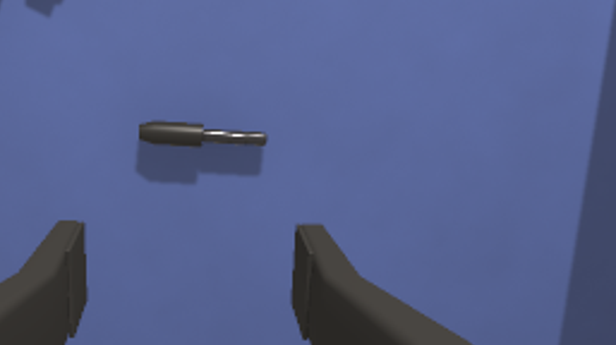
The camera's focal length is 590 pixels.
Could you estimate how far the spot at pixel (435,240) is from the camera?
0.316 meters
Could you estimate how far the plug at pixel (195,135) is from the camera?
0.261 meters
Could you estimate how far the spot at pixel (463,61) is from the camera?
0.287 meters
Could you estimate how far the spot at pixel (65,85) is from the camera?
0.252 meters
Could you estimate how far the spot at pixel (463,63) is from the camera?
0.288 meters
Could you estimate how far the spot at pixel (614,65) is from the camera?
0.303 meters
